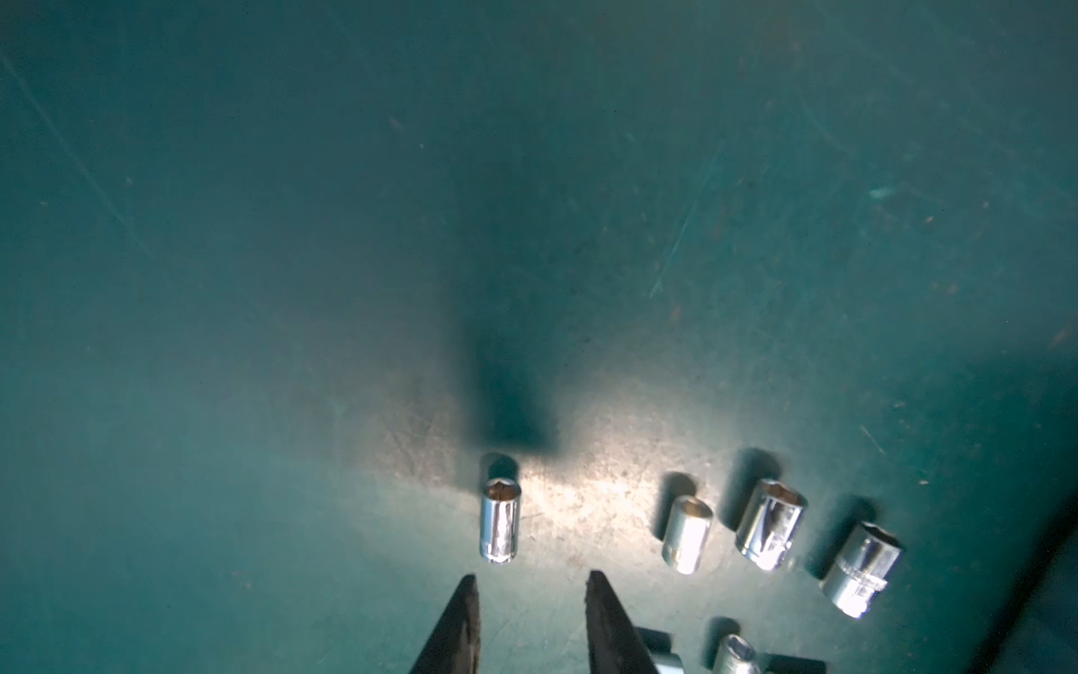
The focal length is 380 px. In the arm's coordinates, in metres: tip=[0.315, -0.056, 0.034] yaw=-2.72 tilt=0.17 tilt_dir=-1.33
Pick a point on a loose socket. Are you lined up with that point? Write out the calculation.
Loose socket: pixel (499, 522)
Spot straight below the gripper: (532, 503)
Error right in the image ≈ -0.009 m
Error up in the image ≈ 0.002 m
Image right, in the arm's axes = (cos(yaw), sin(yaw)) = (cos(-2.72), sin(-2.72)) = (-0.912, -0.409)
Image up, in the arm's axes = (-sin(yaw), cos(yaw)) = (0.409, -0.912)
Move = error right × image right + error up × image up = -0.009 × (-0.912, -0.409) + 0.002 × (0.409, -0.912) = (0.009, 0.002) m
New position = tip + move = (0.315, -0.056) + (0.009, 0.002) = (0.324, -0.054) m
Length of the move = √(0.009² + 0.002²) = 0.009 m
Lined up (within 0.02 m)? 0.009 < 0.02, so yes
